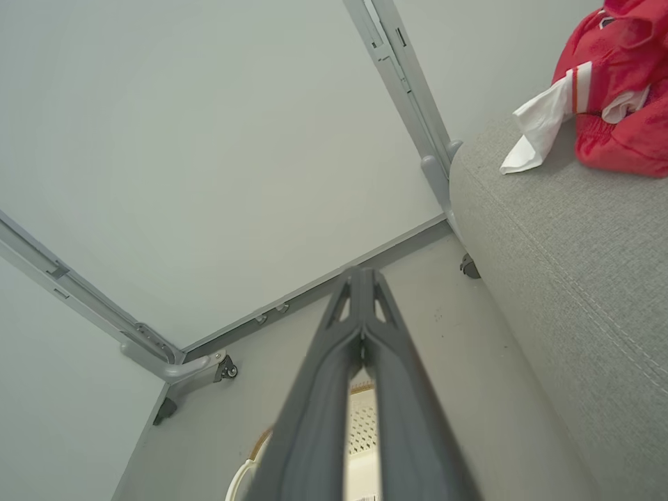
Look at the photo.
In camera coordinates, pixel (207, 460) has a depth of 812 mm.
In camera coordinates, pixel (627, 313) has a depth of 208 mm.
In camera coordinates, pixel (90, 299) has a depth of 963 mm.
In camera coordinates, pixel (240, 398) has a depth of 907 mm.
